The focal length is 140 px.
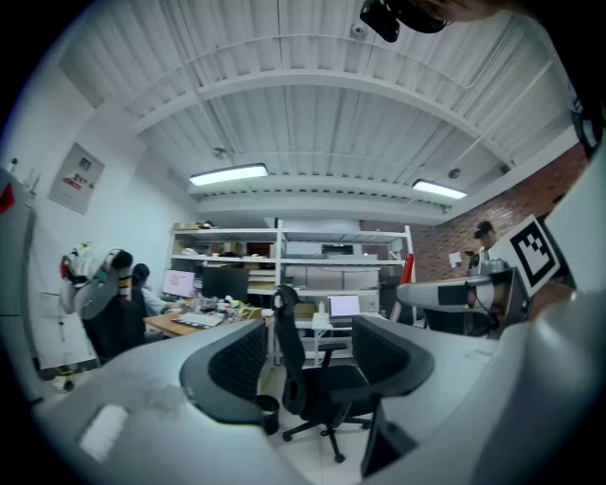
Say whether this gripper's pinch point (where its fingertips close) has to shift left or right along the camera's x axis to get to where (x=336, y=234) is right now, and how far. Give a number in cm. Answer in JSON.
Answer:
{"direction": "right", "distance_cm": 37.4}

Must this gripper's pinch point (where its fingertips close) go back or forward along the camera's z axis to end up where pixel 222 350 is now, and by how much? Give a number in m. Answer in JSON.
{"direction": "back", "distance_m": 0.042}

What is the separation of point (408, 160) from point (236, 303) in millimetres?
4071

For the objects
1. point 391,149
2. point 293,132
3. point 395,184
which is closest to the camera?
point 293,132

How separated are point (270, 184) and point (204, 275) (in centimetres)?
241.9

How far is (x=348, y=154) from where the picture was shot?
2.570 m

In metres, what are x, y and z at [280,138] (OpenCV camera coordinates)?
(-0.452, -1.870, 2.156)

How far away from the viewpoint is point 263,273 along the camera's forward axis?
168.9 cm

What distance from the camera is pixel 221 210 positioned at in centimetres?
325.0

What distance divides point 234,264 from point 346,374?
168.0 centimetres

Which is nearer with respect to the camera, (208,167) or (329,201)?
(208,167)

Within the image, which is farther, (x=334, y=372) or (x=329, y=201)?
(x=329, y=201)

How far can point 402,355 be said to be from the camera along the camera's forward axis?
0.213ft

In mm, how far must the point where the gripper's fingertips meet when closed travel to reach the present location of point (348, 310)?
1740

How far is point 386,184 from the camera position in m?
3.320

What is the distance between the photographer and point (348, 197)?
3593 millimetres

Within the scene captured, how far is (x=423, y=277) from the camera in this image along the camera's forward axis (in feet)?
11.391

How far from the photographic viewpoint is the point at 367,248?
128.47 inches

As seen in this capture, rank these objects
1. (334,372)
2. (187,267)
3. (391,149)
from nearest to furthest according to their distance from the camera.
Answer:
(334,372) → (187,267) → (391,149)

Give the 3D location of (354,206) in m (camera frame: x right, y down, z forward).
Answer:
(1.254, -1.019, 3.558)

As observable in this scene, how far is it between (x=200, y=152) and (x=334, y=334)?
385.2 centimetres

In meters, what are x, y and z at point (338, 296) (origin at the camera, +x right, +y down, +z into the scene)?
(0.383, 0.612, 1.638)

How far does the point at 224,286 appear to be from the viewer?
4.791 feet

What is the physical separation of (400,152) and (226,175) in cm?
328.4

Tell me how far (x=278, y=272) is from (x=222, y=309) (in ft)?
2.360

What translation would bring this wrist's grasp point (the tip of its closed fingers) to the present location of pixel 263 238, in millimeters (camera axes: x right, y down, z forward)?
(-600, -147, 1820)

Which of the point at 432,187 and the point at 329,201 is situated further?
the point at 329,201
